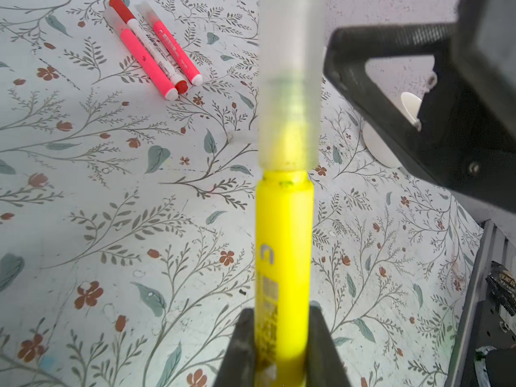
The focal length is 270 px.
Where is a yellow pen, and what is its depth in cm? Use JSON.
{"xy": [282, 361], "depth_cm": 6.7}
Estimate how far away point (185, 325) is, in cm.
21.1
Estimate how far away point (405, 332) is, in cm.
30.6
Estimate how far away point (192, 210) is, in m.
0.260
